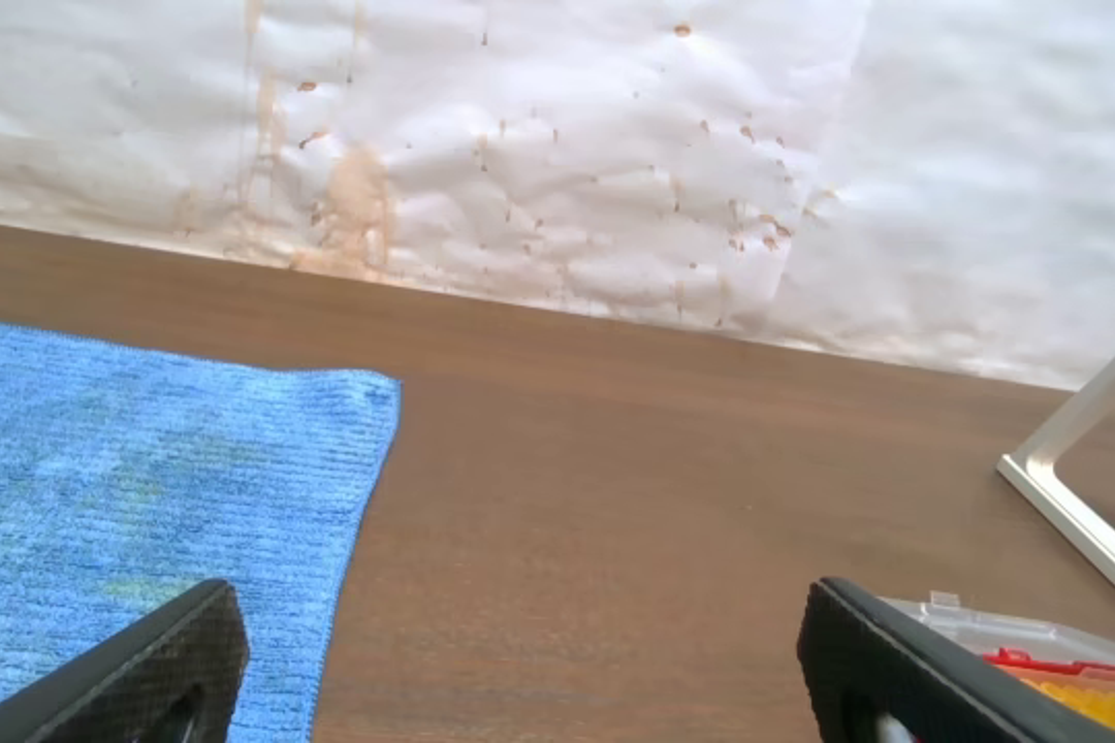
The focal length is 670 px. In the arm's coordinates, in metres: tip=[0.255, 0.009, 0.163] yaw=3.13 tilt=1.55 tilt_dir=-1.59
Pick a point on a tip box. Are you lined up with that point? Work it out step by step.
Tip box: at (1056, 671)
Going straight down, the gripper lands: below the picture
Error right in the picture ≈ 0.229 m
Error up in the picture ≈ 0.118 m
Picture right, in the arm's axes = (cos(yaw), sin(yaw)) = (cos(3.13), sin(3.13)) = (-1.000, 0.012)
Picture up, in the arm's axes = (-sin(yaw), cos(yaw)) = (-0.012, -1.000)
Move = error right · picture right + error up · picture up = 0.229 · (-1.000, 0.012) + 0.118 · (-0.012, -1.000) = (-0.230, -0.115) m
Goal = tip + move = (0.255, 0.009) + (-0.230, -0.115) = (0.025, -0.106) m
Distance to move = √((-0.230)² + (-0.115)²) = 0.257 m
Lined up (within 0.02 m)? 0.257 ≥ 0.02, so no
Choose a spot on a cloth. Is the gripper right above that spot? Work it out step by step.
Cloth: at (67, 496)
Going straight down, the gripper lands: below the picture
Error right in the picture ≈ -0.201 m
Error up in the picture ≈ 0.179 m
Picture right, in the arm's axes = (cos(yaw), sin(yaw)) = (cos(3.13), sin(3.13)) = (-1.000, 0.012)
Picture up, in the arm's axes = (-sin(yaw), cos(yaw)) = (-0.012, -1.000)
Move = error right · picture right + error up · picture up = -0.201 · (-1.000, 0.012) + 0.179 · (-0.012, -1.000) = (0.199, -0.181) m
Goal = tip + move = (0.255, 0.009) + (0.199, -0.181) = (0.454, -0.172) m
Distance to move = √(0.199² + (-0.181)²) = 0.269 m
Lined up (within 0.02 m)? 0.269 ≥ 0.02, so no
